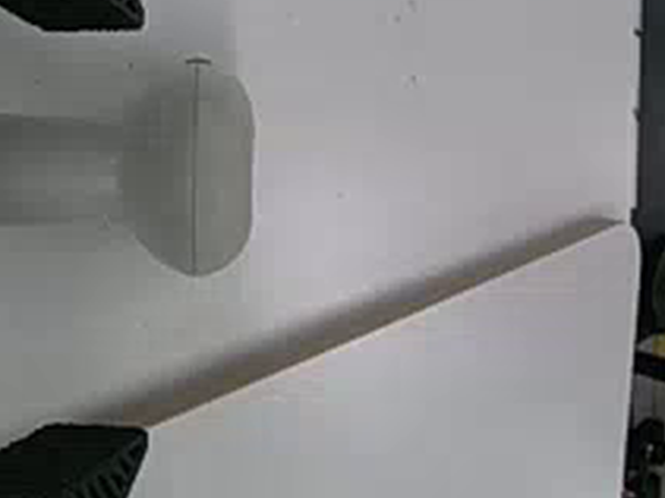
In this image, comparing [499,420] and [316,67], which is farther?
[499,420]

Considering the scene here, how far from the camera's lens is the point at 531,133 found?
397 millimetres

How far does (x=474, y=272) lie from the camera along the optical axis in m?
0.385

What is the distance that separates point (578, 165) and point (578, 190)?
0.017m

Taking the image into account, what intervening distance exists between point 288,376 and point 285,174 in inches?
3.38

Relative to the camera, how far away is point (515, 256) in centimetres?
40.5

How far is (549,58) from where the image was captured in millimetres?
397

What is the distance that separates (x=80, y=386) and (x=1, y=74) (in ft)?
0.365

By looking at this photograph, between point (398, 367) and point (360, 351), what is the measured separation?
0.094 feet

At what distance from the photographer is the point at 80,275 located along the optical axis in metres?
0.252

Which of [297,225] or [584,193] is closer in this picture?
[297,225]

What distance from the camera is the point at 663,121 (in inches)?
77.98

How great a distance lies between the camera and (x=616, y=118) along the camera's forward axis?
1.476ft

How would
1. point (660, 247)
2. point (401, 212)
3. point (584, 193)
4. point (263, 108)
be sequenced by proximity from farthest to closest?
point (660, 247) > point (584, 193) > point (401, 212) > point (263, 108)

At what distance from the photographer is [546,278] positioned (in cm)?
39.9

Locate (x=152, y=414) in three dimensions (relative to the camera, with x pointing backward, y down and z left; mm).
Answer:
(-278, 65, 70)

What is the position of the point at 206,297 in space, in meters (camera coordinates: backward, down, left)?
(-0.284, 0.020, 0.050)
